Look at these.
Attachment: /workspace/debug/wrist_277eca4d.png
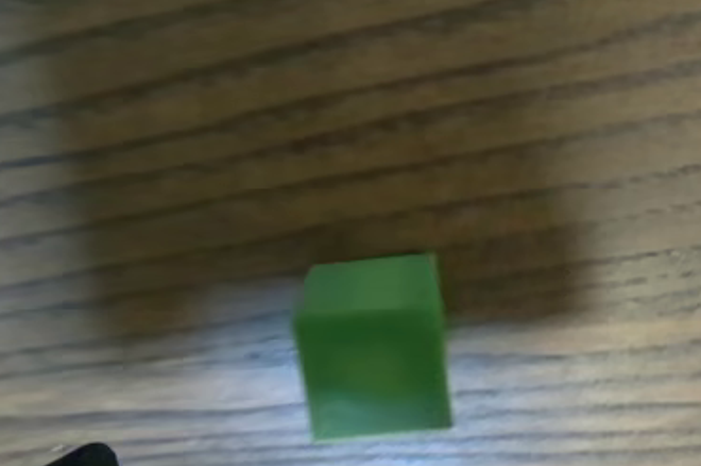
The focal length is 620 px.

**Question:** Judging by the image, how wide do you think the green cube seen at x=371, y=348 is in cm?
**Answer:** 2.6 cm

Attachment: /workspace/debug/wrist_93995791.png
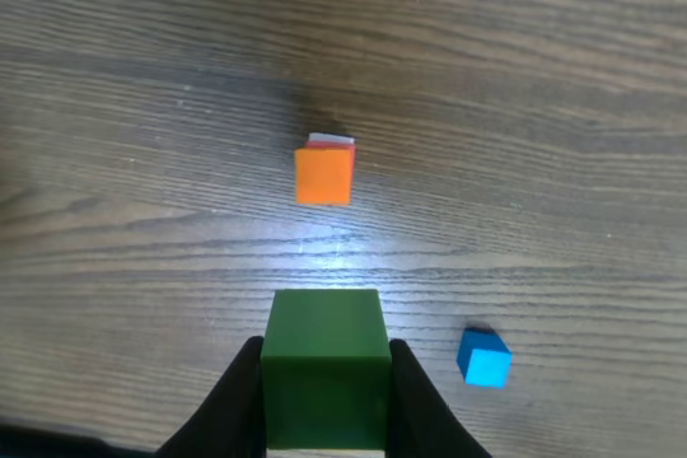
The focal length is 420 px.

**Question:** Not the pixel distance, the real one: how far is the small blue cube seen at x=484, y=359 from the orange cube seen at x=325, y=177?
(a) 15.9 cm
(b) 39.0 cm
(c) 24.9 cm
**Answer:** (a) 15.9 cm

